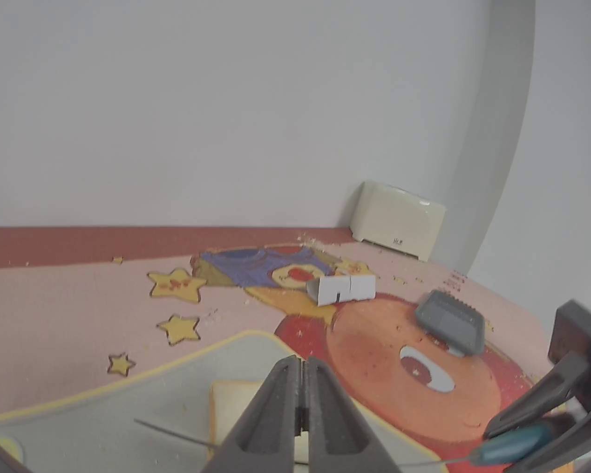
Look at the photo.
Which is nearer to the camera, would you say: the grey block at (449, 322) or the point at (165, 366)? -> point at (165, 366)
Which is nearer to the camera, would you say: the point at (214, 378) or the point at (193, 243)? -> point at (214, 378)
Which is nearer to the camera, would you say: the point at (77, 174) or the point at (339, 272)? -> point at (77, 174)
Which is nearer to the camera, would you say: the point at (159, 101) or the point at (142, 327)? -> point at (142, 327)
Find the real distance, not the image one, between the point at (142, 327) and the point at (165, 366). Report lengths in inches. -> 1.7
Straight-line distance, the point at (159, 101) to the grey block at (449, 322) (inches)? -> 20.8
